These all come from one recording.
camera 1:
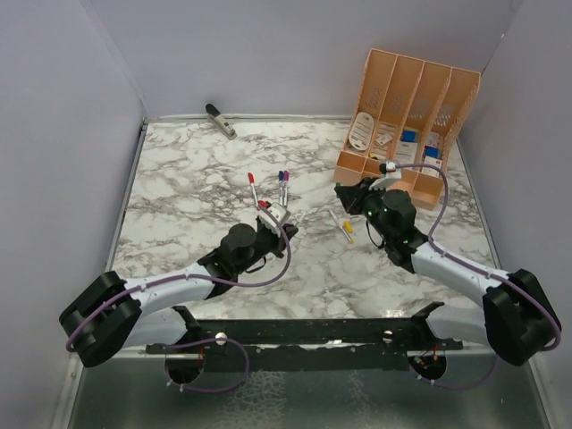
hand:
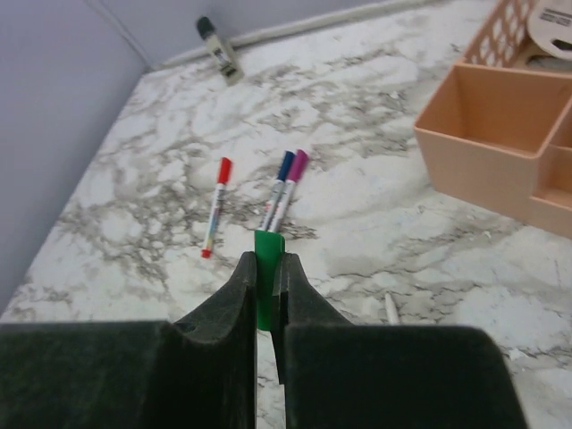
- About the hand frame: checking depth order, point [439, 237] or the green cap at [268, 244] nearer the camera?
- The green cap at [268, 244]
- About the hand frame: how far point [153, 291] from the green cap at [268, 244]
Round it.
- About 0.35m
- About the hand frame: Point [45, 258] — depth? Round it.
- About 0.61m
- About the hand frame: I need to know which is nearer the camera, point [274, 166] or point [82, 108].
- Point [274, 166]
